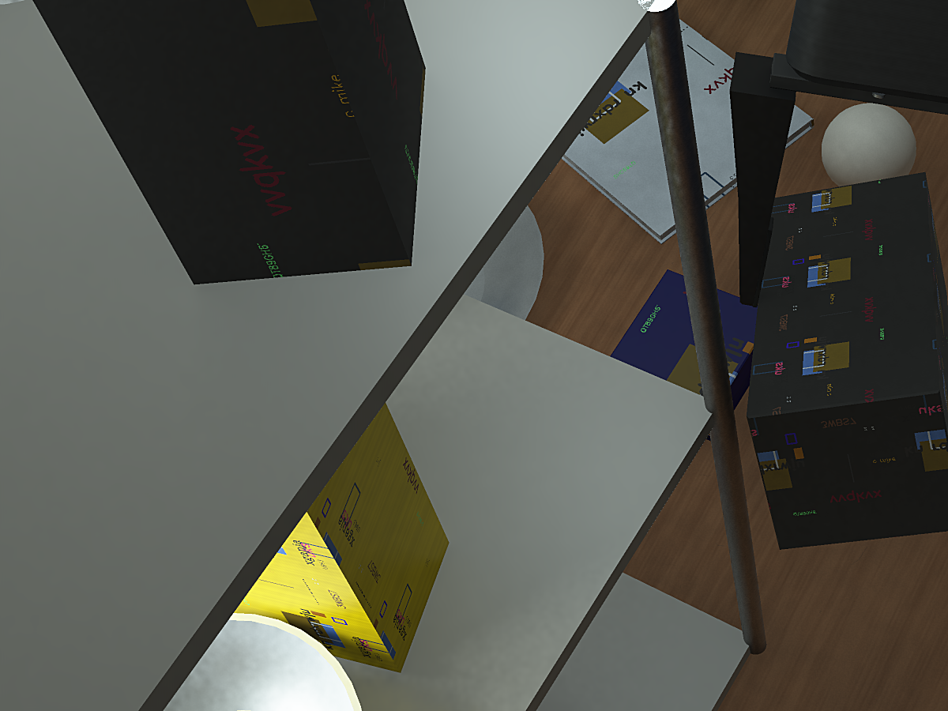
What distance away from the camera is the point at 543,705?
3.055ft

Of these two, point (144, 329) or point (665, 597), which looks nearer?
point (144, 329)

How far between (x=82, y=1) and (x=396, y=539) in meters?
0.301

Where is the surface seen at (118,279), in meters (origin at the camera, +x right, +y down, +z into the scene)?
(-0.105, -0.023, 0.516)

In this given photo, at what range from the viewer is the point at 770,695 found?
3.019ft

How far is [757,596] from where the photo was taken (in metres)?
0.880

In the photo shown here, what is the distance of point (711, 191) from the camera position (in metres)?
1.097

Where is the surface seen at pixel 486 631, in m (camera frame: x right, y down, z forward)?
(0.005, 0.110, 0.696)

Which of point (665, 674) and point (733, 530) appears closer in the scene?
point (733, 530)

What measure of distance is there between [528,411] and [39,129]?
0.269 metres

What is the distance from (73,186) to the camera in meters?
0.540

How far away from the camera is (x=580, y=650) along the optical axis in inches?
37.17

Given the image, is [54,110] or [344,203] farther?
[54,110]

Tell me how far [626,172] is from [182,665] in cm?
72.1

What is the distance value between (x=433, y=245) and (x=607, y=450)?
9.86 inches

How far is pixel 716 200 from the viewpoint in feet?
3.618

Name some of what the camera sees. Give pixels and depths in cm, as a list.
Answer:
- ball (867,145): 103.9 cm

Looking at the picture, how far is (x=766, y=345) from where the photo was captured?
0.734 meters
